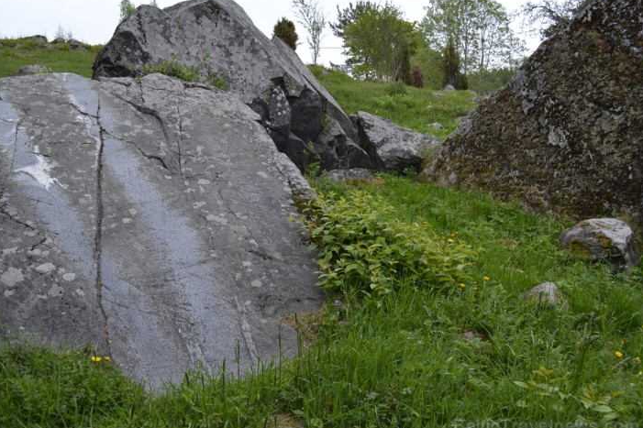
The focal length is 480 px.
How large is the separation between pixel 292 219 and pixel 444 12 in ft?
154

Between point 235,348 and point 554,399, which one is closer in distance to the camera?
point 554,399

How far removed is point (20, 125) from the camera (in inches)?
183

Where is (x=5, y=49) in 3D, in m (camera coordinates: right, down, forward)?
(-13.29, -6.92, 20.35)

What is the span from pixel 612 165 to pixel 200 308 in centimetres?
539

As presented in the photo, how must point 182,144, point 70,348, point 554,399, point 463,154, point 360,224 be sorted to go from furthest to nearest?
1. point 463,154
2. point 182,144
3. point 360,224
4. point 70,348
5. point 554,399

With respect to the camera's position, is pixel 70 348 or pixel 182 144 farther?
pixel 182 144

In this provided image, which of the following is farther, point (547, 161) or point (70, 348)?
point (547, 161)

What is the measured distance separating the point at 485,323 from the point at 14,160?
4.15 m

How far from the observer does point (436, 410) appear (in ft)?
8.36

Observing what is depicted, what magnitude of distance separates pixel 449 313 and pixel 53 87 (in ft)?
15.7

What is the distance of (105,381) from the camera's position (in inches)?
107

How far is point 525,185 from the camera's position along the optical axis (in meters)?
6.85

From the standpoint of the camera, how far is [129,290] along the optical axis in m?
3.52

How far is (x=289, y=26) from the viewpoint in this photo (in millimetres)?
24899

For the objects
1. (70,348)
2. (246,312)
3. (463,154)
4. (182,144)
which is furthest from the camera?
(463,154)

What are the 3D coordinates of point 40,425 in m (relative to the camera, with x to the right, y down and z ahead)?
(-1.39, 1.05, 2.39)

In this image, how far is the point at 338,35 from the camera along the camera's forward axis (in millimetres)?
46285

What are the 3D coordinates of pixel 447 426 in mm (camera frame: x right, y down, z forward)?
(625, 1060, 2416)

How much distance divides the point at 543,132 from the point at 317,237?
4.24 meters

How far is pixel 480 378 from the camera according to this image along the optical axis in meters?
2.86

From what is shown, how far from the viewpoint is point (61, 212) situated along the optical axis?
391cm

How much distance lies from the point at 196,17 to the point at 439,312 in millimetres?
7126
